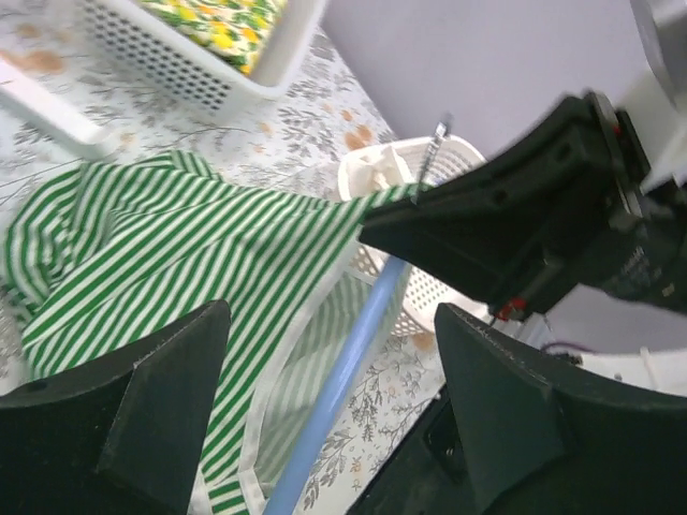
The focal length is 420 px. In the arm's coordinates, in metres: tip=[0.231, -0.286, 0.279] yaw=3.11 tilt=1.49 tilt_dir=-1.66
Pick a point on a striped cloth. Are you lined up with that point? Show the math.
Striped cloth: at (115, 249)
Where the gripper would land if lowered vertically: (143, 435)
Offset right in the picture: about -0.064 m
Offset up in the picture: about 0.114 m
Picture right, in the arm's axes = (cos(yaw), sin(yaw)) = (cos(3.11), sin(3.11)) = (-1.000, 0.032)
Picture up, in the arm's axes = (-sin(yaw), cos(yaw)) = (-0.032, -1.000)
Move = offset right * picture right + offset up * picture up = -0.064 * (-1.000, 0.032) + 0.114 * (-0.032, -1.000) = (0.060, -0.116) m
Goal = tip + move = (0.231, -0.286) + (0.060, -0.116) = (0.291, -0.402) m
Distance to move = sqrt(0.060^2 + (-0.116)^2) = 0.131 m
Lined up (within 0.02 m)? 0.131 >= 0.02, so no
